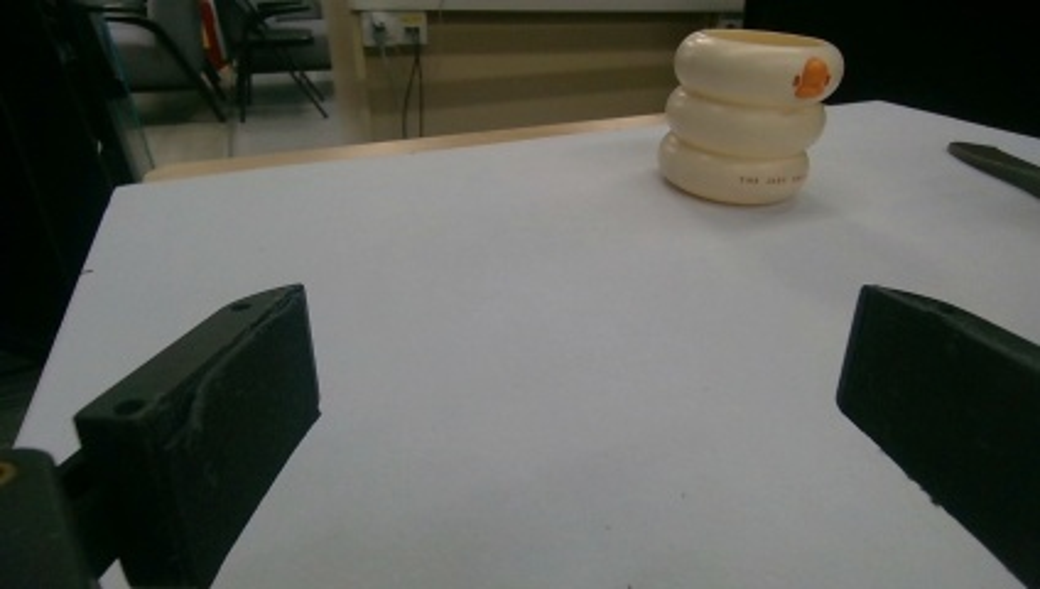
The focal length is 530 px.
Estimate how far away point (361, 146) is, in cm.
49.3
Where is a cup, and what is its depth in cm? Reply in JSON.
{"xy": [751, 116], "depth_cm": 32.6}
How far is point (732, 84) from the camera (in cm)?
32.0
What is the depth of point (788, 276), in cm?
28.3
